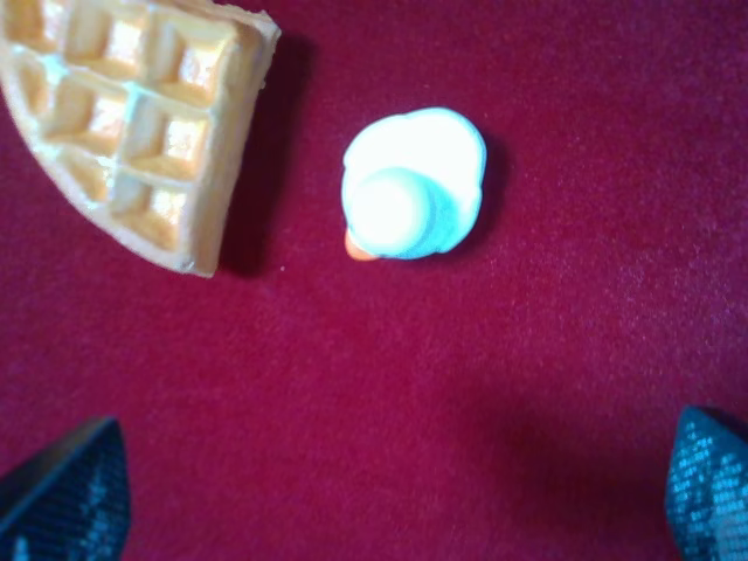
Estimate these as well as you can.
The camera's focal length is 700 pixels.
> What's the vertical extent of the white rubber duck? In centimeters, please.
~4.2 cm
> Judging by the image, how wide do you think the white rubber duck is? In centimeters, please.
~4.4 cm
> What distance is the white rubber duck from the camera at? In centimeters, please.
~20.4 cm
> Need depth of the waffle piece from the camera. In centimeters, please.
~20.8 cm
